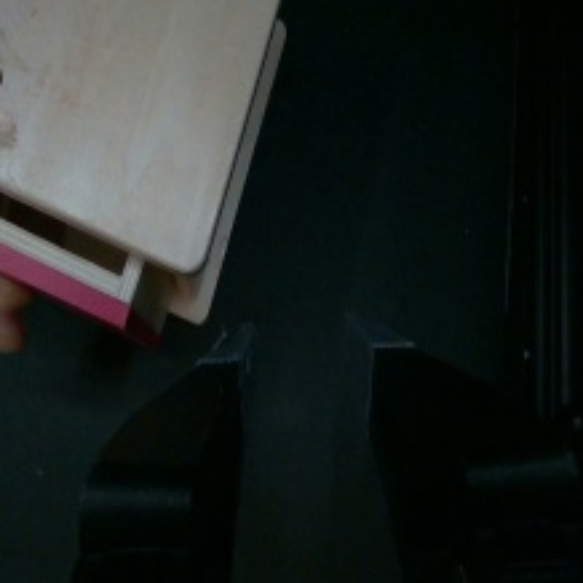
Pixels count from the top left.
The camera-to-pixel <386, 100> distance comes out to 32.6 centimetres.
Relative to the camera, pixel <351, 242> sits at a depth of 30.6 centimetres.
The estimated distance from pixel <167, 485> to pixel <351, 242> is 25.7 centimetres.
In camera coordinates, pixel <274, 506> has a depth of 27.5 centimetres.
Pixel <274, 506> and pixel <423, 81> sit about 26.5 centimetres from each other.
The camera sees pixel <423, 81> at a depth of 33.3 centimetres.
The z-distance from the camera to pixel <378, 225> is 31.0 centimetres.
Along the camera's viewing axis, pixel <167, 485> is 6.1 centimetres out.
